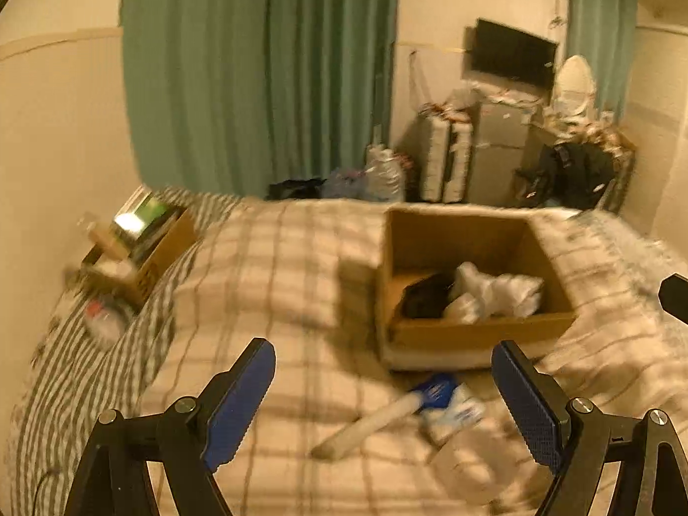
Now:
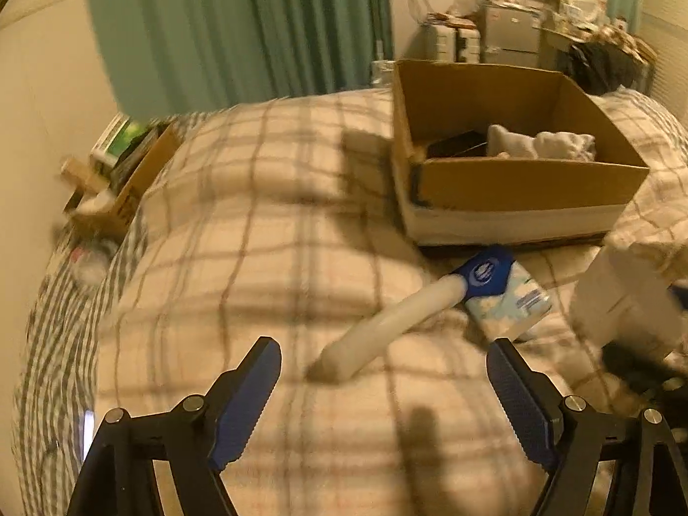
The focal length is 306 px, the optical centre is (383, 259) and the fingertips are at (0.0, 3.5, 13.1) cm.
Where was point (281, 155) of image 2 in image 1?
[291, 283]
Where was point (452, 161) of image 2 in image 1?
[417, 326]
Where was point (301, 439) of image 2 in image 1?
[310, 492]
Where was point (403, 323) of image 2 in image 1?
[376, 425]
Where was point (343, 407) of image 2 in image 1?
[335, 475]
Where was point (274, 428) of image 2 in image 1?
[292, 485]
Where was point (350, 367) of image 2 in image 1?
[340, 451]
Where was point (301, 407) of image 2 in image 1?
[309, 474]
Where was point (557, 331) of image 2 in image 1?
[488, 432]
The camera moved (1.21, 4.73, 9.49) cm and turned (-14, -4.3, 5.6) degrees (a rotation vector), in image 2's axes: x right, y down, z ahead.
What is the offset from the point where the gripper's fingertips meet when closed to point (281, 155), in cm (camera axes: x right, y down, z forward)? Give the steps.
Same point in image 1: (291, 283)
Lens distortion: too large to triangulate
Estimated depth ≈ 25.8 cm
Right of the camera ≈ -9.4 cm
Down from the camera ≈ -9.6 cm
From the fingertips = (right, down, depth) − fingertips = (-9.4, -9.6, 25.8) − (0.0, 3.5, 13.1) = (-9.4, -13.1, 12.7) cm
If I closed now, would that point be between the fingertips? no
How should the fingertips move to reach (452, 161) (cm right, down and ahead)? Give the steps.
Same point in image 1: (417, 326)
Lens distortion: too large to triangulate
Estimated depth ≈ 17.7 cm
Right of the camera ≈ 4.2 cm
Down from the camera ≈ -6.0 cm
From the fingertips = (right, down, depth) − fingertips = (4.2, -6.0, 17.7) − (0.0, 3.5, 13.1) = (4.2, -9.5, 4.6) cm
If I closed now, would that point be between the fingertips? no
